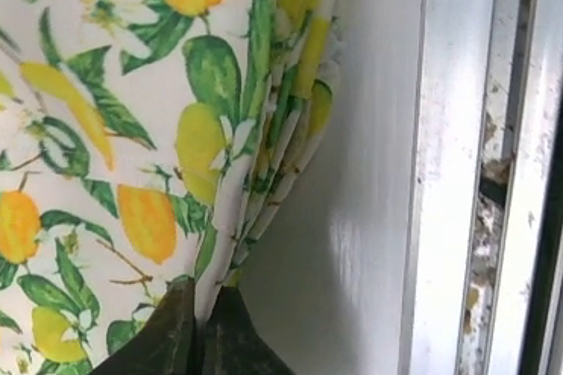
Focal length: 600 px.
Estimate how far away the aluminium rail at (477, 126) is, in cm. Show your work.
Actual span: about 3.3 cm
Opposite edges: (420, 120), (554, 136)
Span in the image = sqrt((554 - 420)^2 + (136 - 120)^2) = 135 px
Distance = focal length * actual span / span in the image = 600 * 3.3 / 135 = 14.7 cm
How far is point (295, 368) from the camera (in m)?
0.20
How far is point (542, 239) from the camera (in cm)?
15.7
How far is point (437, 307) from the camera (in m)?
0.17
